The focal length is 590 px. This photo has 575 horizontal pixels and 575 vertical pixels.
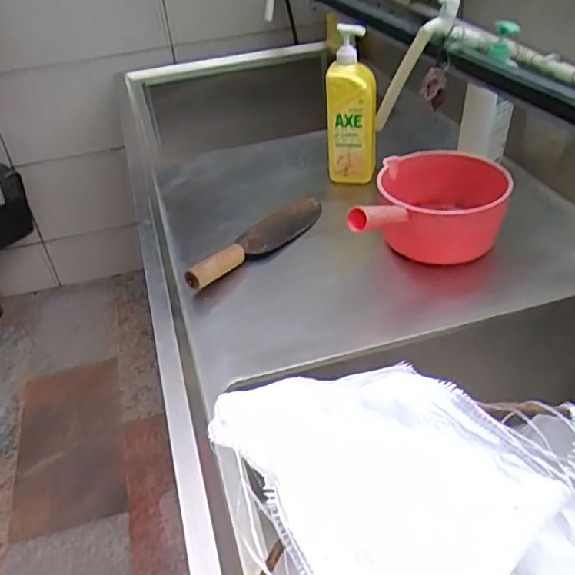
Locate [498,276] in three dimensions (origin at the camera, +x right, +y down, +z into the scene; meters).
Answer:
(0.329, -0.017, 0.918)

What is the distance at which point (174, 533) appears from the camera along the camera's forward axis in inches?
56.06

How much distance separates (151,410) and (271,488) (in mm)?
1386

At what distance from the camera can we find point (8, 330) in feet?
6.768

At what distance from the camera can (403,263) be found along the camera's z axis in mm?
971

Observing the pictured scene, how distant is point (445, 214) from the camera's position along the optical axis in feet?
2.904

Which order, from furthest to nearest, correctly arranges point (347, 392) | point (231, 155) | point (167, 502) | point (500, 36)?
point (167, 502) > point (231, 155) > point (500, 36) > point (347, 392)

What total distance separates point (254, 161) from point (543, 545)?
1023 mm

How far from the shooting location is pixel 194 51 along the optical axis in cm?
194.0

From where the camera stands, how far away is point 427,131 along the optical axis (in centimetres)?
115.7

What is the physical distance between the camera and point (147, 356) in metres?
1.938

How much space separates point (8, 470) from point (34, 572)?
0.336 metres

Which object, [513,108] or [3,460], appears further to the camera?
[3,460]

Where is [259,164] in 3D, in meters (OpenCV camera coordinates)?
(-0.061, -0.268, 1.287)

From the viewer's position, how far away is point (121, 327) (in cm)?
213.6

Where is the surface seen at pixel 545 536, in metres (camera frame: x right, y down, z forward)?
(0.195, 0.188, 0.444)

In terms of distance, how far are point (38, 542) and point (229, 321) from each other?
0.967 meters

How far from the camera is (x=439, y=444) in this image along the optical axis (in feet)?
1.524

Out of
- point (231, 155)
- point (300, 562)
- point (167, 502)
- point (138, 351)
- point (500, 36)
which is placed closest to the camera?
point (300, 562)

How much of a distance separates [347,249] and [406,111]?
319 millimetres

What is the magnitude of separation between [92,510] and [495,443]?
132.1cm

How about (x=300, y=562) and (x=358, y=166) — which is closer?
(x=300, y=562)

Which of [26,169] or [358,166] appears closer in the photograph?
[358,166]
